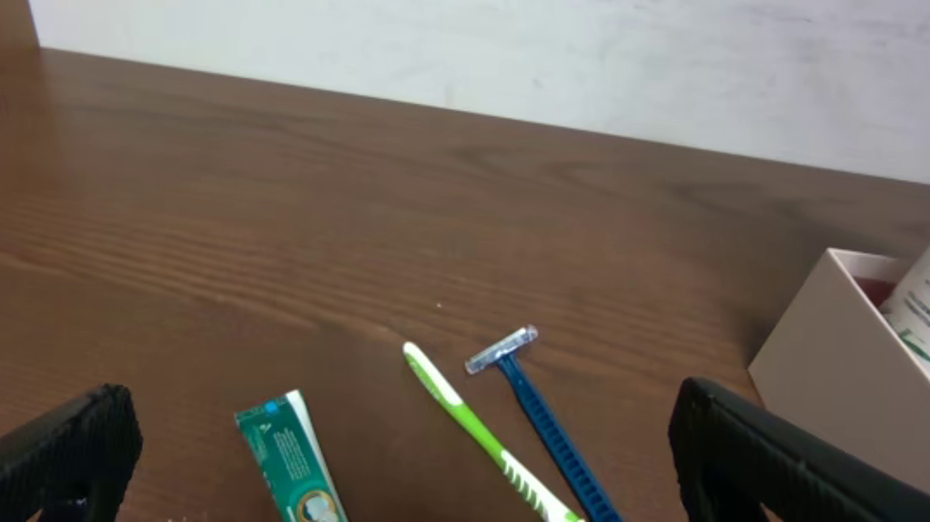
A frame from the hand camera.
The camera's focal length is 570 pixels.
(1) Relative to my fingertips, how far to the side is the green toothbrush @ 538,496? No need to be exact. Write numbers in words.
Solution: Right by sixty-five millimetres.
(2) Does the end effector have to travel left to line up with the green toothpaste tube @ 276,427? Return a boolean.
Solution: True
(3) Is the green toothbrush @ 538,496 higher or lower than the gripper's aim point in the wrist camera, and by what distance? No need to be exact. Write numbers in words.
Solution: Down by one hundred forty-eight millimetres.
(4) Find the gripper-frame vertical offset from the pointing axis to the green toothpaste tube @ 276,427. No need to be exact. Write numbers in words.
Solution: Down by one hundred thirty-five millimetres.
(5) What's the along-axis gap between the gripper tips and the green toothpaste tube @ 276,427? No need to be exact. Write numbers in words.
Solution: One hundred twenty-one millimetres.
